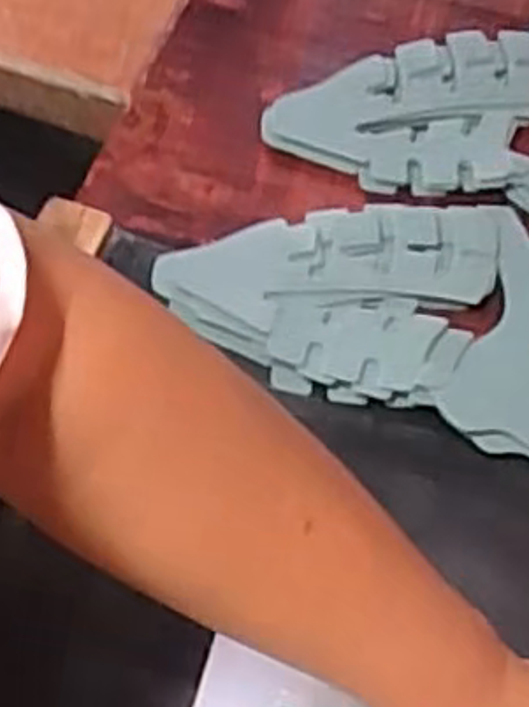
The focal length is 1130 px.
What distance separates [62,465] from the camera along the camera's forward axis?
0.331 meters

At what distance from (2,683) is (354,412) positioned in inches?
7.58

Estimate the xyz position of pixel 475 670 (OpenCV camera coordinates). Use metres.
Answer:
(0.068, 0.102, 0.362)

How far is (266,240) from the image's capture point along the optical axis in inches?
22.01

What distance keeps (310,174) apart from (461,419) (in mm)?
164

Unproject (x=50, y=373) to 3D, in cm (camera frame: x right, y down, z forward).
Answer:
(-6.2, 0.6, 32.4)

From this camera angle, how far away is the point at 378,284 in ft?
1.799

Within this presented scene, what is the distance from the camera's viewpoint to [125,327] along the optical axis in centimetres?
34.1

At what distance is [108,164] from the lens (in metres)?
0.586

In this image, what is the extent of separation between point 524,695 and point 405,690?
0.134 ft

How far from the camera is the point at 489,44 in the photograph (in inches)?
25.22

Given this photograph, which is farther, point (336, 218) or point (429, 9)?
point (429, 9)

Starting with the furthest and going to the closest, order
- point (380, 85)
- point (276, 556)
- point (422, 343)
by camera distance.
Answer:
point (380, 85) → point (422, 343) → point (276, 556)

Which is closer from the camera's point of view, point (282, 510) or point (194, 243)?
point (282, 510)

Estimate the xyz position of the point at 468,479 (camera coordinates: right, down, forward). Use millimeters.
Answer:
(88, 55, 493)

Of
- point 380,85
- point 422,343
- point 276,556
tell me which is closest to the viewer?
point 276,556

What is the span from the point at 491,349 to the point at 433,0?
0.242m

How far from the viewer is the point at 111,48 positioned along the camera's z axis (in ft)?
3.054

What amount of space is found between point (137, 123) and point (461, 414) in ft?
0.780

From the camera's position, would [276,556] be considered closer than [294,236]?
Yes

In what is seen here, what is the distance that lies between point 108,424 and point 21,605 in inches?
5.57

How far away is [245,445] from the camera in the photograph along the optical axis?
351mm

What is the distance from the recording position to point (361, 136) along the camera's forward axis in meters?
0.603
